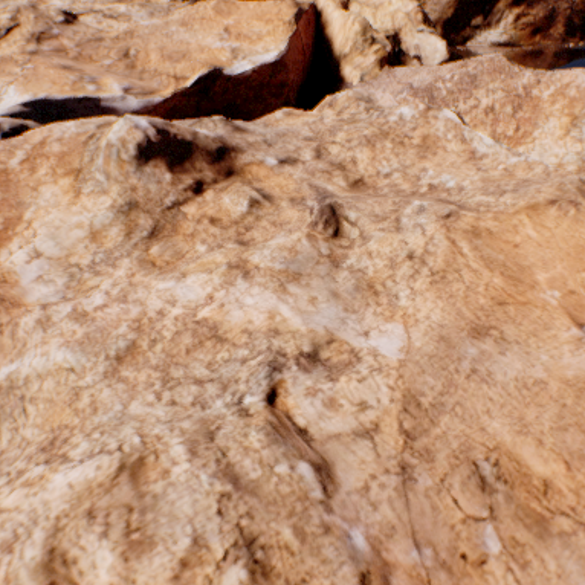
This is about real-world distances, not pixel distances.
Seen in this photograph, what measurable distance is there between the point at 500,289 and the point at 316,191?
978cm

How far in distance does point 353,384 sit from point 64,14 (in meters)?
38.7

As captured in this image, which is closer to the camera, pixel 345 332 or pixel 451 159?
pixel 345 332

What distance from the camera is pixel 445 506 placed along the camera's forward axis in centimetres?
1170

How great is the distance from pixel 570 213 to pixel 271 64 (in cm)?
2473

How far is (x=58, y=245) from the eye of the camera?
20.4 metres

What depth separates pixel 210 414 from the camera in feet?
42.5

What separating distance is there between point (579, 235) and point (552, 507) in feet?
30.7

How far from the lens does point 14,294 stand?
62.0 ft

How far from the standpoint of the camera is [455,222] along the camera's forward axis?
1728 centimetres

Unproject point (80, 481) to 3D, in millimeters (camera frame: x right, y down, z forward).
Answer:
(-4779, 4347, 11385)

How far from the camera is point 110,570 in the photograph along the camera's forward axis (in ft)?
32.9

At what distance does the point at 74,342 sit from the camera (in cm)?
1663

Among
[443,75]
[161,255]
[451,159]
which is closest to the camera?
[161,255]

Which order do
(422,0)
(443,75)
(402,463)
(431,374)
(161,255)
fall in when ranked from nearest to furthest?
(402,463)
(431,374)
(161,255)
(443,75)
(422,0)

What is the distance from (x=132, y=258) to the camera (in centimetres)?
2001

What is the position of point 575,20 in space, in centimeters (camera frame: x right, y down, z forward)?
(3085, -2941, 5209)

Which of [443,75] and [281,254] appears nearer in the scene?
[281,254]

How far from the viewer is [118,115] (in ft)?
94.3

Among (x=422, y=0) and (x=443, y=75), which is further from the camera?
(x=422, y=0)

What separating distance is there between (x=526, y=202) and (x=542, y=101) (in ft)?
58.4

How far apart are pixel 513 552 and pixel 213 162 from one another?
1925 centimetres

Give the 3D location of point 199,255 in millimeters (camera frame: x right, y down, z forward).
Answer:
(-3568, -1377, 19673)
